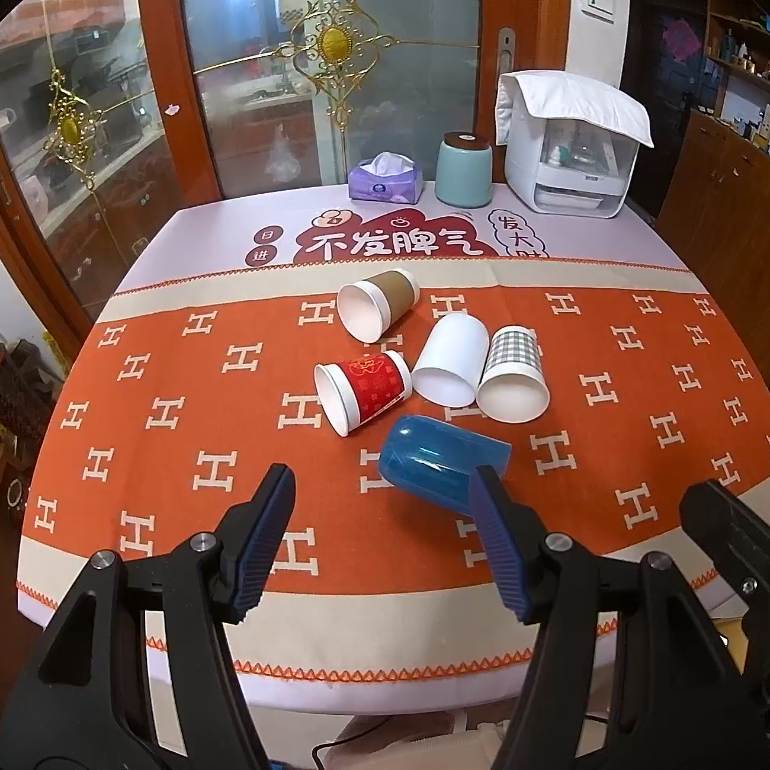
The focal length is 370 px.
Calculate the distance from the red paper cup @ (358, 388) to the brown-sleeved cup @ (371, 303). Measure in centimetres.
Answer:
Roughly 12 centimetres
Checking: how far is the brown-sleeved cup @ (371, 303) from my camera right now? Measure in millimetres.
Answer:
Roughly 401 millimetres
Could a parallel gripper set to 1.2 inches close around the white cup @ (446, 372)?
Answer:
No
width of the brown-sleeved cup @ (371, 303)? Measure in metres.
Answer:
Roughly 0.06 metres
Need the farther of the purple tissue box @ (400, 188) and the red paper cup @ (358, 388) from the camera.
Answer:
The purple tissue box
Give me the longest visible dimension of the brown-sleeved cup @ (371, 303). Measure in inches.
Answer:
Roughly 4 inches
